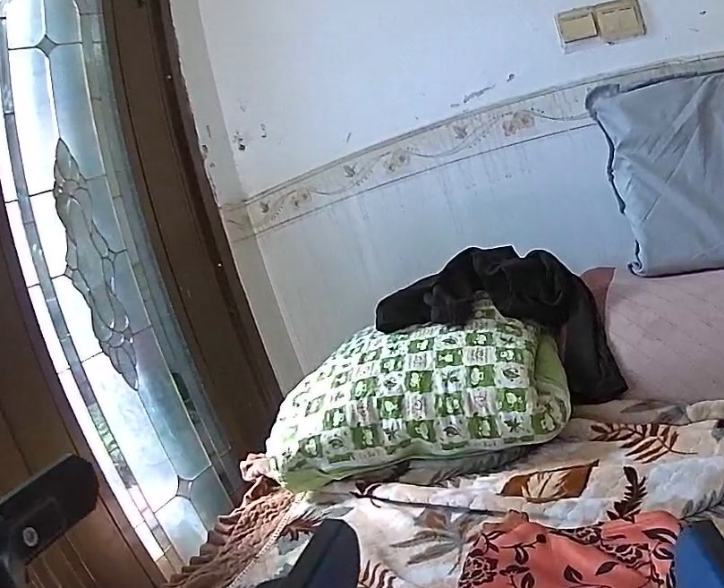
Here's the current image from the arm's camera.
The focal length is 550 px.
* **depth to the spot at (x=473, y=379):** 80.4 centimetres
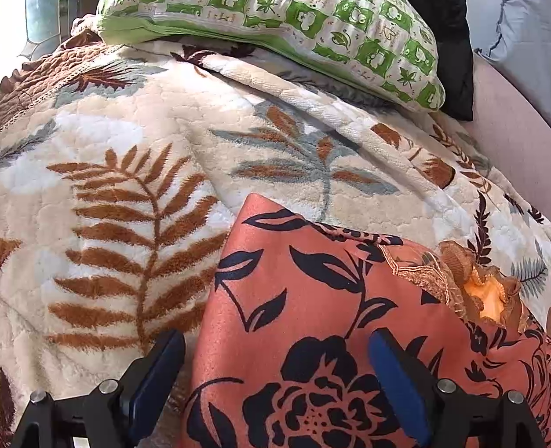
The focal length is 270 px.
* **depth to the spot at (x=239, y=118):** 23.3 centimetres
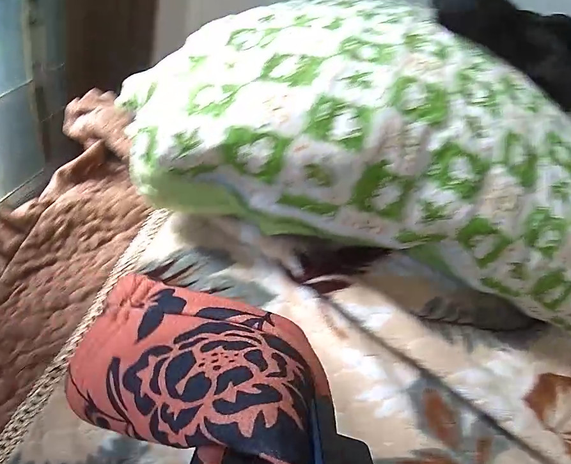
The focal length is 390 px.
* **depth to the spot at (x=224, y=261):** 33.0 centimetres
